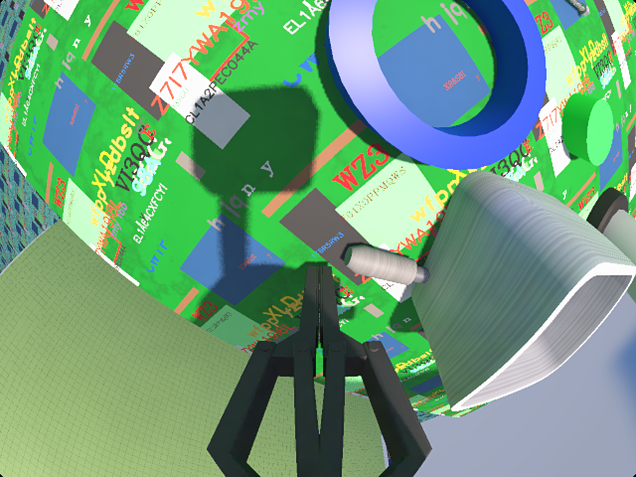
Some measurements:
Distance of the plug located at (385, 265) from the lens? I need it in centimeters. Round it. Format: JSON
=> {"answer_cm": 13}
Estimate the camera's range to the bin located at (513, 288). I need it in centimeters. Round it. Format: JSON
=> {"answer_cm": 7}
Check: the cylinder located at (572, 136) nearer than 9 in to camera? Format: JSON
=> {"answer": true}
